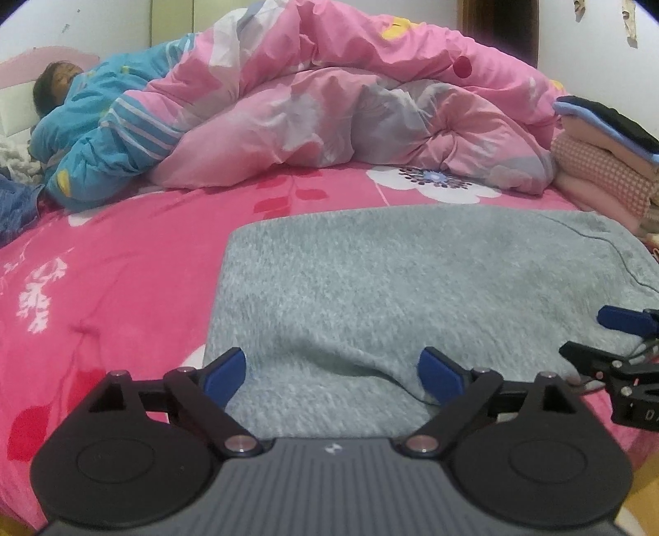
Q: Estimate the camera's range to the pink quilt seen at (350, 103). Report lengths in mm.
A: 447 mm.
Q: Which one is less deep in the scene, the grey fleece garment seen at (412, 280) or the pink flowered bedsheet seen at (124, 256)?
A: The nearer one is the grey fleece garment.
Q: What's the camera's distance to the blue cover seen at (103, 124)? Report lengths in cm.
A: Maybe 33.5 cm.
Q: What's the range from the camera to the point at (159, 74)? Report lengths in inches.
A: Depth: 18.5 in.
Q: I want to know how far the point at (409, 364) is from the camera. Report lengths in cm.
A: Its depth is about 15.1 cm.
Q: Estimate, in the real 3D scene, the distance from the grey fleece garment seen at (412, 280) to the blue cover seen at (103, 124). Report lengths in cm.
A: Approximately 49.9 cm.
